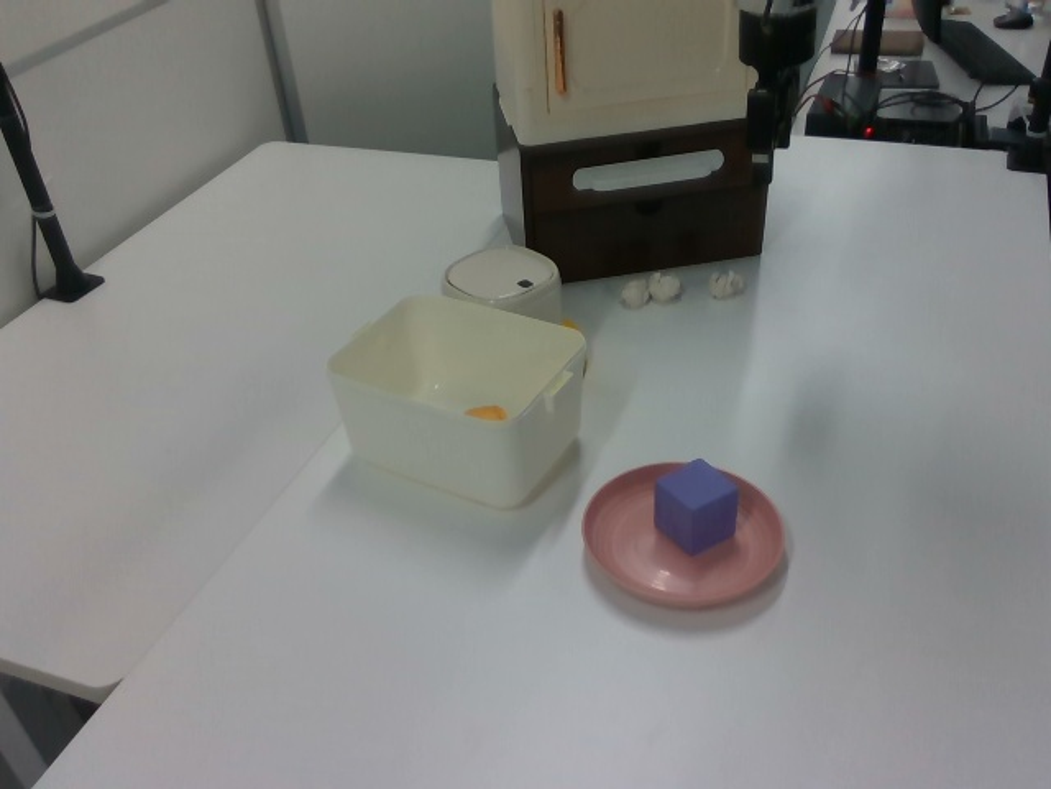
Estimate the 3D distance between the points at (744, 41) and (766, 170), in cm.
12.9
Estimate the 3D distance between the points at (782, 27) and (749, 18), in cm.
4.1
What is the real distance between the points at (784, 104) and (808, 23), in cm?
7.9
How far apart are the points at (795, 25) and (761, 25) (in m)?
0.032
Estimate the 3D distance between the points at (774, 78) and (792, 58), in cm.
2.5
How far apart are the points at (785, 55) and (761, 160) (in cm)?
10.5
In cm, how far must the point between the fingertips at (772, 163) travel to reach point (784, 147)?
4.3
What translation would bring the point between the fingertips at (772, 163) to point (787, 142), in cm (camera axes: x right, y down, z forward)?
2.2, -2.9, 2.5
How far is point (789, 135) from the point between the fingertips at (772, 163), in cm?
4.6
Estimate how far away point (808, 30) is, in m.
0.978
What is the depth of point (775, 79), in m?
0.998
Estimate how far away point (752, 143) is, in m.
1.008
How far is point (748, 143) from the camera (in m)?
1.008
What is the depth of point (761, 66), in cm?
99.6
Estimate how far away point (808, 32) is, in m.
0.979
